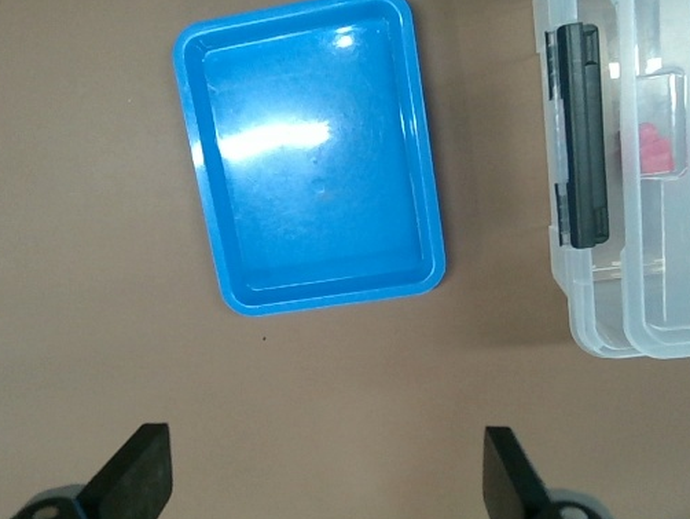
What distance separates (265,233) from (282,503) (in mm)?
362

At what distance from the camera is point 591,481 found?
66.0cm

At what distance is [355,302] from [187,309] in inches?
8.45

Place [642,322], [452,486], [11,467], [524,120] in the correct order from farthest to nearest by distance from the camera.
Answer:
1. [11,467]
2. [452,486]
3. [524,120]
4. [642,322]

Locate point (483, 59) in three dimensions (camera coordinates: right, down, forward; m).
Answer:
(0.151, -0.219, 0.576)

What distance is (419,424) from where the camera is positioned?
66.9cm

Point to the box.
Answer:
(686, 320)

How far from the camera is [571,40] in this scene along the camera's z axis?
0.41 metres

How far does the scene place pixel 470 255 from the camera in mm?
620

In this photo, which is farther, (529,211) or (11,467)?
(11,467)

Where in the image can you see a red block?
(659, 149)

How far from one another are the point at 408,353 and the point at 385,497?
0.665ft

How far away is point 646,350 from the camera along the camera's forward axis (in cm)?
44.5

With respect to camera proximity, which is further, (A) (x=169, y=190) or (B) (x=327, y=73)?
(A) (x=169, y=190)

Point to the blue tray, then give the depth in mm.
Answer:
[308, 147], 614 mm

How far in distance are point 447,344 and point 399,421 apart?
4.66 inches

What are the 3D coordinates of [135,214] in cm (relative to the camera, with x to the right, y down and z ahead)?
(-25.4, -5.5, 65.2)

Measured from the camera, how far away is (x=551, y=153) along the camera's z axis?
45.9cm

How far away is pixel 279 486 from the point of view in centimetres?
70.6

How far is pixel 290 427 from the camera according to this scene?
687 millimetres
